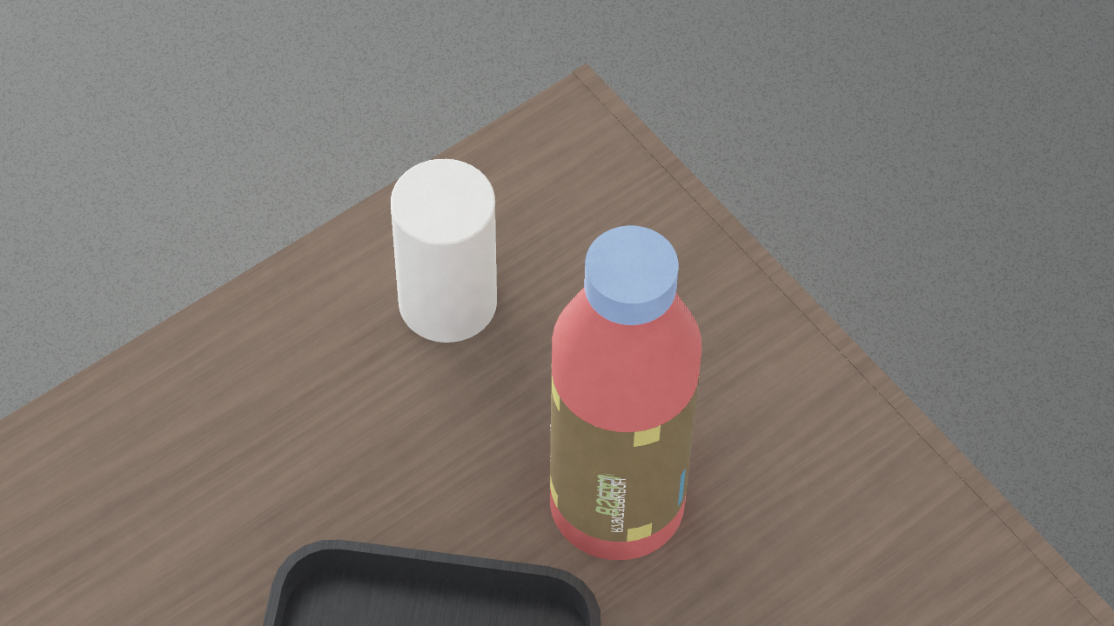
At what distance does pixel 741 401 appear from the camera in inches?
39.22

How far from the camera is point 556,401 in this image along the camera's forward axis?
35.13 inches

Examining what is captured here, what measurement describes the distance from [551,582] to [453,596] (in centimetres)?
3.7

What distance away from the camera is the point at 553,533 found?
965 millimetres

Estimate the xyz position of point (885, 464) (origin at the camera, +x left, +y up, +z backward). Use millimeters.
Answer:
(-124, -57, -982)

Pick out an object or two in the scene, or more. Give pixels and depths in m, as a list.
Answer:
- cylinder (445, 249): 0.953 m

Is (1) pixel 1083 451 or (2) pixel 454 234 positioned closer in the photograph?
(2) pixel 454 234

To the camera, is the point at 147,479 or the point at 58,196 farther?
the point at 58,196

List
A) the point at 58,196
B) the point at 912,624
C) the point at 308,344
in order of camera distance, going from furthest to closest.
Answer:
the point at 58,196 > the point at 308,344 > the point at 912,624

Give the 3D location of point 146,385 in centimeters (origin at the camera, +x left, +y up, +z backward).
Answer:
(15.7, -2.8, -99.7)

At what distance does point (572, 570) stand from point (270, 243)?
999 millimetres

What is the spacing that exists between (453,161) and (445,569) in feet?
0.498

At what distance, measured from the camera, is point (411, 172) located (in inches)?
38.05

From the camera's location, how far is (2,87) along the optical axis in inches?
78.54

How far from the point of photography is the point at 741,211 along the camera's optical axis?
6.365 ft

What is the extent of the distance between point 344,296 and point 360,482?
8.3cm

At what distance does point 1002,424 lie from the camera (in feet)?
6.053

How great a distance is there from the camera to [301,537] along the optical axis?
96.3 centimetres
